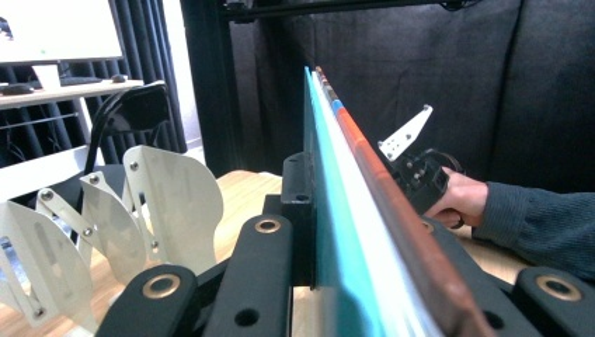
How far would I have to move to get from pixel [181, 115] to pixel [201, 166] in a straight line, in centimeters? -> Around 241.1 centimeters.
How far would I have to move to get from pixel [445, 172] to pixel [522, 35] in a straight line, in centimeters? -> Around 84.3 centimeters.
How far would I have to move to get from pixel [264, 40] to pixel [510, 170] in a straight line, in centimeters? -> Around 116.7 centimeters.
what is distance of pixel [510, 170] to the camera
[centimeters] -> Around 105.6 centimeters.
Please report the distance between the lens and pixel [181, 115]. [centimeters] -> Around 251.6 centimeters.
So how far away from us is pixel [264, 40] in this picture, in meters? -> Around 1.459 meters.
